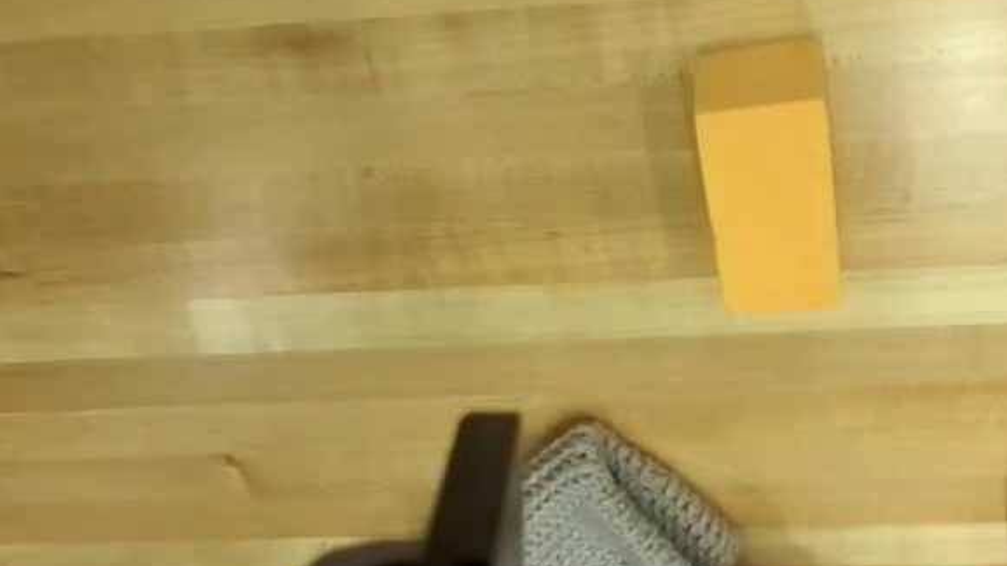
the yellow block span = 0.081 m.
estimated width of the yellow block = 0.038 m.
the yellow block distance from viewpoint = 0.368 m.
